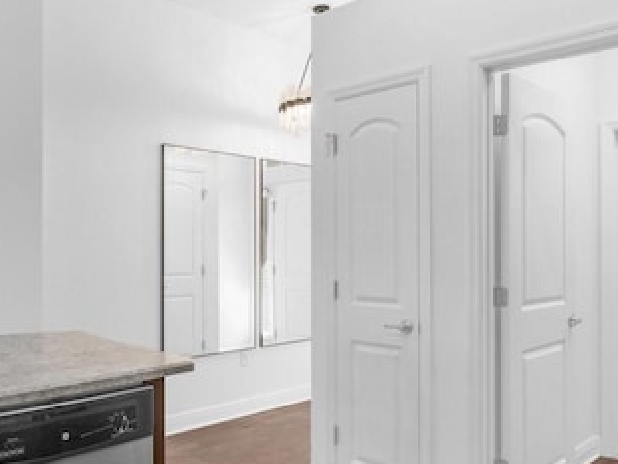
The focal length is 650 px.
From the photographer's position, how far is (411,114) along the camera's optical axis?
9.72 feet

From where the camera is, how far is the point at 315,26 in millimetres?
3297

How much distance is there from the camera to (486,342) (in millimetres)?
2755

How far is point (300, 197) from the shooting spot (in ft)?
17.3

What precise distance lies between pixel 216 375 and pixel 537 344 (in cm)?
233

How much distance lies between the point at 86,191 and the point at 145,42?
109cm

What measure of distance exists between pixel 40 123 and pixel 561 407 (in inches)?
121

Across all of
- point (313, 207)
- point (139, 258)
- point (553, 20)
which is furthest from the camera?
point (139, 258)

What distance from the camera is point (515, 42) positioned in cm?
266

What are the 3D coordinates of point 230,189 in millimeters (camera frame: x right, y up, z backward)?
(-584, 310, -4736)

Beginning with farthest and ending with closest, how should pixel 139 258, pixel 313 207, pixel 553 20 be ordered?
pixel 139 258, pixel 313 207, pixel 553 20

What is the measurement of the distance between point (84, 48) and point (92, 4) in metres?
0.29

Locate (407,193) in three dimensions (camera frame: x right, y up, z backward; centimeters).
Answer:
(41, 17, -298)

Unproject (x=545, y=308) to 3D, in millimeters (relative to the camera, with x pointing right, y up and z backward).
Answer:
(1035, -345, -3109)

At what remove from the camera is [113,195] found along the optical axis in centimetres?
394

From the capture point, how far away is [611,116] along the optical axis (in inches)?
156

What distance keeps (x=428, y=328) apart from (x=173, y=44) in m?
2.65

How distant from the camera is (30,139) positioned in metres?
3.55

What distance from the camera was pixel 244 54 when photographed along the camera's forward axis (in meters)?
4.89

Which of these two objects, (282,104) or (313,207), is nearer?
(313,207)

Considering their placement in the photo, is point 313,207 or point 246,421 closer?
point 313,207

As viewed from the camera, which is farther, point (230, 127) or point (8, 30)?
point (230, 127)

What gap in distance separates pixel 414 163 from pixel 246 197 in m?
2.13
